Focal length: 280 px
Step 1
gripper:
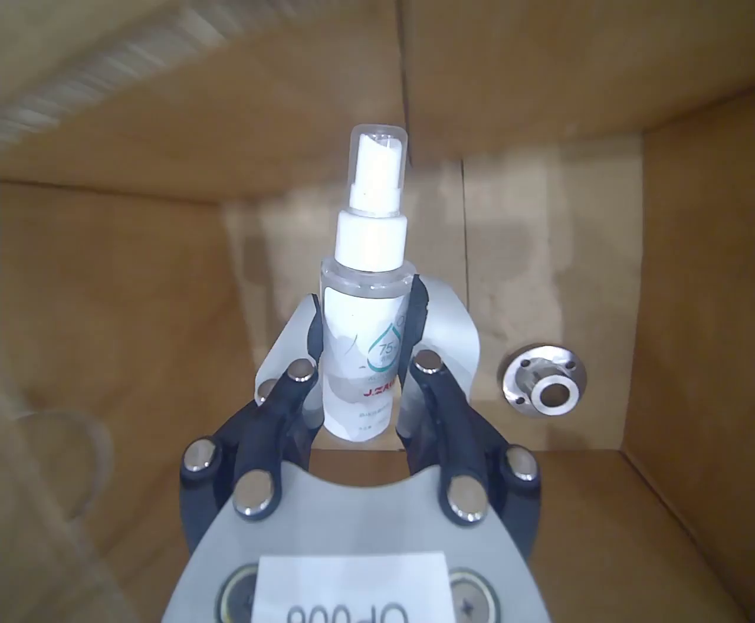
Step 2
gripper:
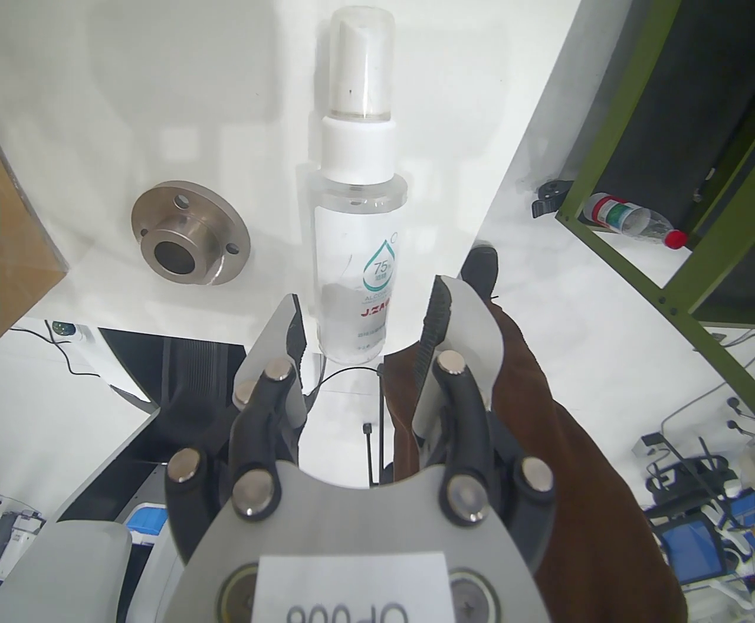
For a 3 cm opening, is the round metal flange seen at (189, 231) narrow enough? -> Nope.
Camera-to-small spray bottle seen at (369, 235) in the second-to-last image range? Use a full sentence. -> Relative to the camera, the small spray bottle seen at (369, 235) in the second-to-last image sits at a depth of 10.2 cm.
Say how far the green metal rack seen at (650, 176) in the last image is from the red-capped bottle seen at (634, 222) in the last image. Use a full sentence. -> The Euclidean distance from the green metal rack seen at (650, 176) in the last image to the red-capped bottle seen at (634, 222) in the last image measures 14.1 cm.
